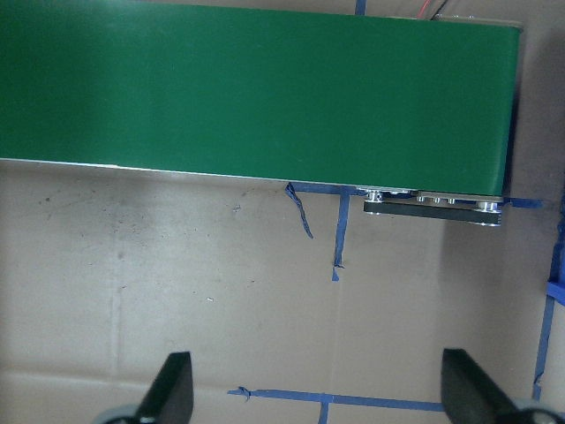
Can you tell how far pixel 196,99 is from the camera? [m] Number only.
0.375
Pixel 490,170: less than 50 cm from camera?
Yes.
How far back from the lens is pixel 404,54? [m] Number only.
0.366
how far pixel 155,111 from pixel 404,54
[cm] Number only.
23.1
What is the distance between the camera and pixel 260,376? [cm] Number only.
47.4
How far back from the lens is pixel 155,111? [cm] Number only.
37.7
